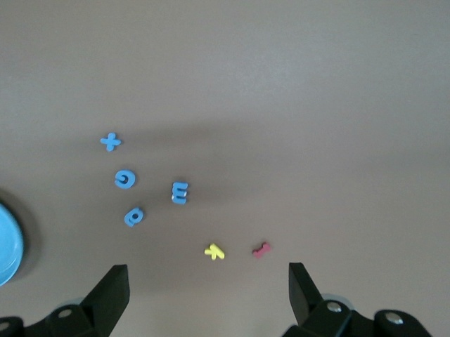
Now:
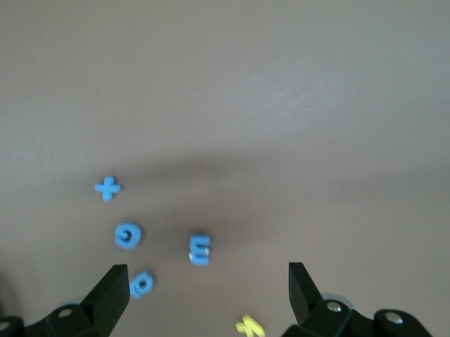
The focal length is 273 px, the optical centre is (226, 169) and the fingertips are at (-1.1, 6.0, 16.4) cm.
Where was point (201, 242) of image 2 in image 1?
[182, 187]
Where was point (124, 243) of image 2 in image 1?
[122, 184]
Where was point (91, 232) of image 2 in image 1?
[95, 174]
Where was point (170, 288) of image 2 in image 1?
[155, 220]
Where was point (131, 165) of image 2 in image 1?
[131, 125]
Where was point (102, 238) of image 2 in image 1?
[104, 179]
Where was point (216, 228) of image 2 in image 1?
[200, 179]
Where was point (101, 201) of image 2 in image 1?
[105, 151]
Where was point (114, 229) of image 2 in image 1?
[114, 173]
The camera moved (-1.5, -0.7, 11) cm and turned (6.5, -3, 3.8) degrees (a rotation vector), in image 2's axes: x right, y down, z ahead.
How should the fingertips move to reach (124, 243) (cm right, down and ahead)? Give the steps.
Match in image 1: (122, 184)
Lens distortion: small
With the camera's turn undone = (122, 184) rotated by (-6.5, 3, -3.8) degrees = (139, 221)
Disparity in y = 221 - 243 = -22 px
Pixels from centre = 221 - 169 = 52 px
Depth = (focal length * move down - pixels from centre * move ahead) / disparity = (273 * (-0.7) - 52 * 11) / (-22) = (-191.1 - 572) / (-22) = -763.1 / (-22) = 34.7 cm
Right of the camera = (x - centre x) * depth / focal length = (124 - 226) * 34.7 / 273 = -13.0 cm
Down from the camera = (y - centre y) * depth / focal length = (243 - 169) * 34.7 / 273 = 9.4 cm
Offset = (right, down, depth) - fingertips = (-13.0, 9.4, 34.7) - (-1.1, 6.0, 16.4) = (-11.9, 3.4, 18.3) cm
Between the fingers? no
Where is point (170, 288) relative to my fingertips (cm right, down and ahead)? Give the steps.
Match in image 1: (155, 220)
Lens distortion: small
With the camera's turn undone = (155, 220) rotated by (-6.5, 3, -3.8) degrees = (173, 256)
Disparity in y = 256 - 288 = -32 px
Pixels from centre = 256 - 169 = 87 px
Depth = (focal length * move down - pixels from centre * move ahead) / disparity = (273 * (-0.7) - 87 * 11) / (-32) = (-191.1 - 957) / (-32) = -1148.1 / (-32) = 35.9 cm
Right of the camera = (x - centre x) * depth / focal length = (170 - 226) * 35.9 / 273 = -7.4 cm
Down from the camera = (y - centre y) * depth / focal length = (288 - 169) * 35.9 / 273 = 15.6 cm
Offset = (right, down, depth) - fingertips = (-7.4, 15.6, 35.9) - (-1.1, 6.0, 16.4) = (-6.3, 9.6, 19.5) cm
Between the fingers? no
